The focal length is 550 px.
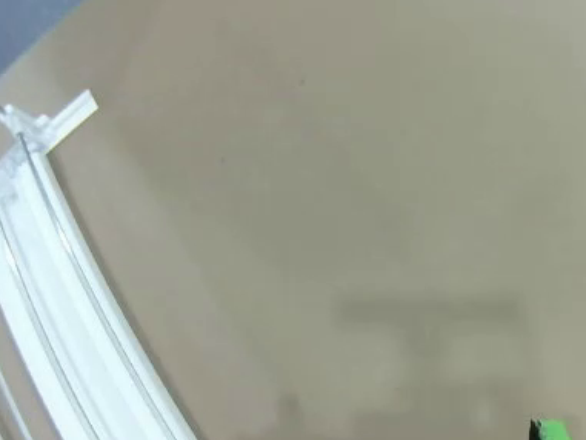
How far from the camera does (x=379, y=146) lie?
25.9cm

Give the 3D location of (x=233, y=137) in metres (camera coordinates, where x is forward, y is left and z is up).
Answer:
(0.280, 0.031, 0.042)

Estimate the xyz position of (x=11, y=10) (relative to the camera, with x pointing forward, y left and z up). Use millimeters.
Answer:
(1141, 667, 506)

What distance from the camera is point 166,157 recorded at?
0.29 meters

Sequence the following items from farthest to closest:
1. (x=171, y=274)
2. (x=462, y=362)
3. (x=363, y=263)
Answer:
1. (x=171, y=274)
2. (x=363, y=263)
3. (x=462, y=362)

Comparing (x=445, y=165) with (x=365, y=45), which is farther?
(x=365, y=45)

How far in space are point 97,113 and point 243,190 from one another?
108 mm

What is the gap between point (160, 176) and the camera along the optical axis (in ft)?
0.94

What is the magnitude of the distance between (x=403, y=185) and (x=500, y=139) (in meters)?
0.05

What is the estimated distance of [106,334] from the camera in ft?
0.88

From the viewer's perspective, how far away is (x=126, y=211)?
11.25 inches

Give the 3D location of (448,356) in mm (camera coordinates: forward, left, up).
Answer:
(228, -67, -58)

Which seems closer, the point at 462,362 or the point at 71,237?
the point at 462,362

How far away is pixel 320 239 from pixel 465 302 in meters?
0.07

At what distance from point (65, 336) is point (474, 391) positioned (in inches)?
8.15

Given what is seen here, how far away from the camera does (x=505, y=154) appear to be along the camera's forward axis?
24.3 cm

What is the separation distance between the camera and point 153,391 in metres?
0.26

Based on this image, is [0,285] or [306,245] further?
[0,285]

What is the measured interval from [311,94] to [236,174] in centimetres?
5.4

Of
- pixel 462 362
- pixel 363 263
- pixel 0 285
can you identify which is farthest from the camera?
pixel 0 285

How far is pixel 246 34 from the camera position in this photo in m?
0.29

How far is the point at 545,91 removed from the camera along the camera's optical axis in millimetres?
245

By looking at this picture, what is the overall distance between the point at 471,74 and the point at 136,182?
17.9 cm
